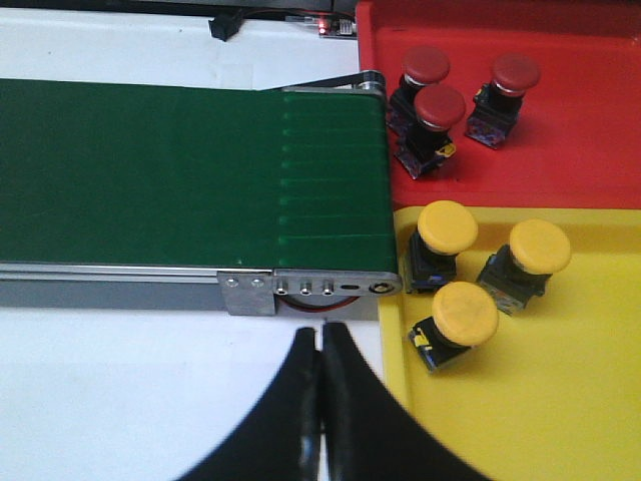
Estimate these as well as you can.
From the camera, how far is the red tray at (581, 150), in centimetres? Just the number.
44.4
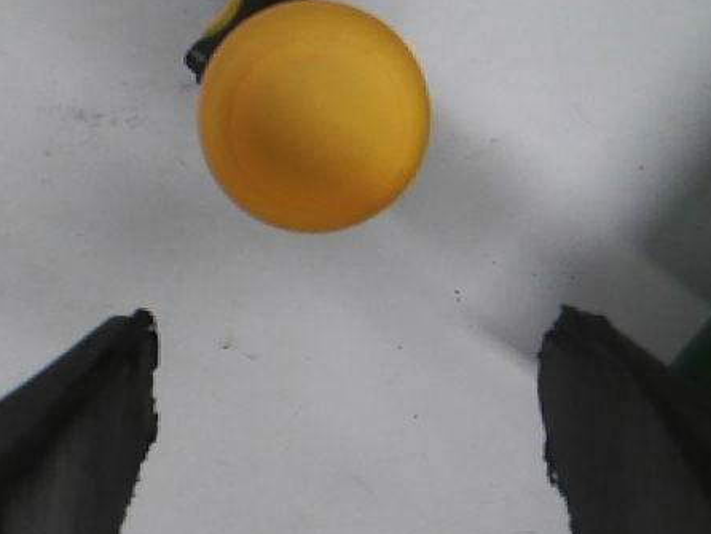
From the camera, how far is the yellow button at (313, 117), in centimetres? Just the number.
12.2
